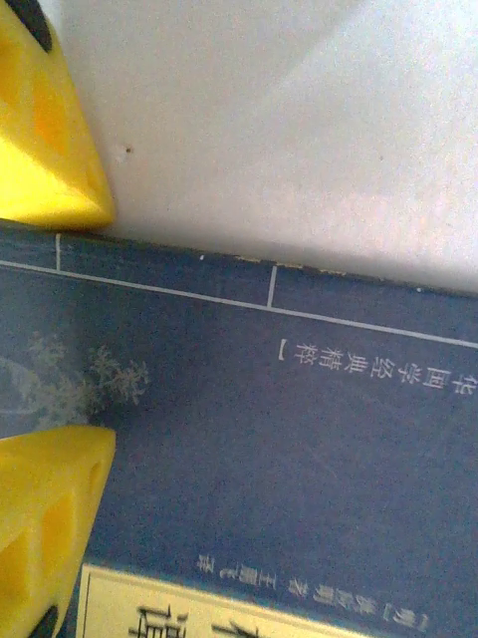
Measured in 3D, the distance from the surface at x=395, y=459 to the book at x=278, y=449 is 0.026 m.
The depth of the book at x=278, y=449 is 0.090 m.
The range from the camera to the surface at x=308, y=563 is 0.096 m.
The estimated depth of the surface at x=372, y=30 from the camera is 0.062 m.
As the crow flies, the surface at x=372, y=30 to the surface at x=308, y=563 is 0.112 m.
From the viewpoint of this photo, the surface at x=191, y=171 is 0.079 m away.
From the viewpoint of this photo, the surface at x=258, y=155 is 0.075 m away.
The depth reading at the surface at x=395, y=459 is 0.086 m.
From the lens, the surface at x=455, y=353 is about 0.077 m away.
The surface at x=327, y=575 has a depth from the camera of 0.096 m.
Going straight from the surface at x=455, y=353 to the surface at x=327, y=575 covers 0.064 m.
